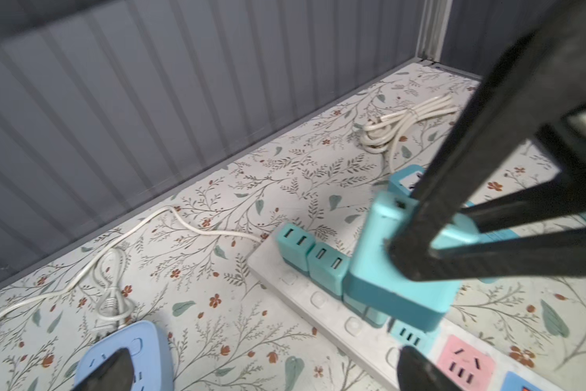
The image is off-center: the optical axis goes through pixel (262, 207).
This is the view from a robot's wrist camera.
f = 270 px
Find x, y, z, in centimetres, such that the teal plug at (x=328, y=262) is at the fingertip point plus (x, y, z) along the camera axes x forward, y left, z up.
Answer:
(16.5, -6.3, 0.4)
